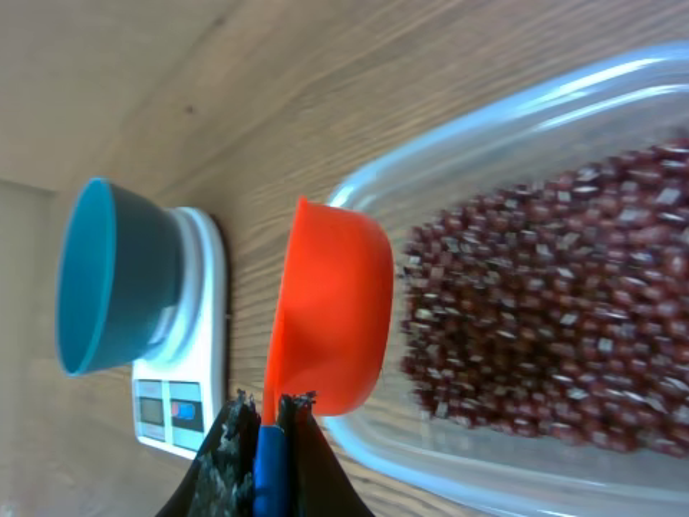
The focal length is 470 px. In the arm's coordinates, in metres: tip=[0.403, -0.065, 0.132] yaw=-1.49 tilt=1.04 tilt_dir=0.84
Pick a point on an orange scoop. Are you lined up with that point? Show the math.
Orange scoop: pixel (330, 329)
Going straight down, the gripper lands at: (527, 405)
Gap right in the image ≈ -0.002 m
Gap up in the image ≈ 0.020 m
Image right, in the arm's axes = (cos(yaw), sin(yaw)) = (cos(-1.49), sin(-1.49)) = (0.081, -0.997)
Image up, in the arm's axes = (-sin(yaw), cos(yaw)) = (0.997, 0.081)
Move = gap right × image right + gap up × image up = -0.002 × (0.081, -0.997) + 0.020 × (0.997, 0.081) = (0.020, 0.004) m
Goal = tip + move = (0.403, -0.065) + (0.020, 0.004) = (0.423, -0.061) m
Length of the move = √(0.020² + 0.004²) = 0.02040 m
Lined up (within 0.02 m)? 0.02040 ≥ 0.02, so no
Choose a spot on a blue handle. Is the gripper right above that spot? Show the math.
Blue handle: pixel (270, 468)
Going straight down, the gripper lands at: (527, 405)
Gap right in the image ≈ 0.020 m, ignoring height (the point only appears left of the landing spot because of the viewpoint)
Gap up in the image ≈ -0.004 m
Image right, in the arm's axes = (cos(yaw), sin(yaw)) = (cos(-1.49), sin(-1.49)) = (0.081, -0.997)
Image up, in the arm's axes = (-sin(yaw), cos(yaw)) = (0.997, 0.081)
Move = gap right × image right + gap up × image up = 0.020 × (0.081, -0.997) + (-0.004) × (0.997, 0.081) = (-0.002, -0.020) m
Goal = tip + move = (0.403, -0.065) + (-0.002, -0.020) = (0.401, -0.085) m
Length of the move = √((-0.002)² + (-0.020)²) = 0.02010 m
Lined up (within 0.02 m)? 0.02010 ≥ 0.02, so no
